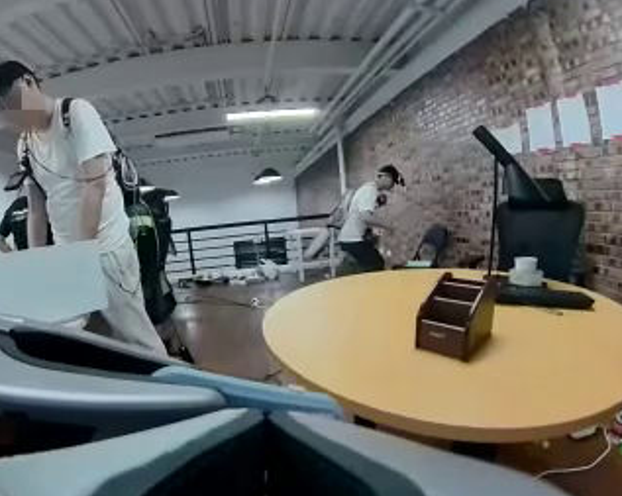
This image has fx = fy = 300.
the point at (324, 10) camera range = 257 cm.
which nearer the point at (391, 61) vs the point at (403, 316) = The point at (403, 316).
far object the point at (195, 155) vs the point at (432, 257) = The point at (195, 155).
depth to the point at (522, 87) = 181 cm.
the point at (360, 320) distance to camera = 73 cm.
real distance the point at (522, 87) to the point at (360, 320) = 224 cm.
